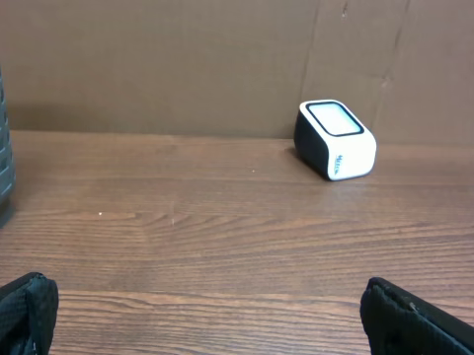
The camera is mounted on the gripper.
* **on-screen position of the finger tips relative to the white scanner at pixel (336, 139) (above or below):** below
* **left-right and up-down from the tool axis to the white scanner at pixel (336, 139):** right by 19 cm, down by 8 cm
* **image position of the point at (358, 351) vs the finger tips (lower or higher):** lower
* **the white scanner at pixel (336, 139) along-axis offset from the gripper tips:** 38 cm
